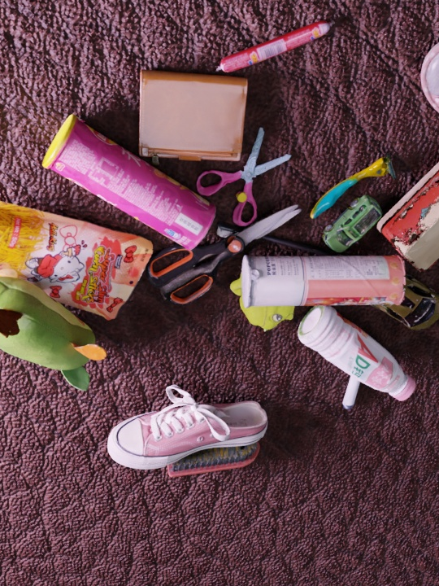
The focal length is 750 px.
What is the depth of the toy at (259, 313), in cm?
105.9
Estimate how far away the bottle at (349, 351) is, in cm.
110.4
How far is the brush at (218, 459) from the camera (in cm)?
115.6
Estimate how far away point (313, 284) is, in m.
0.971
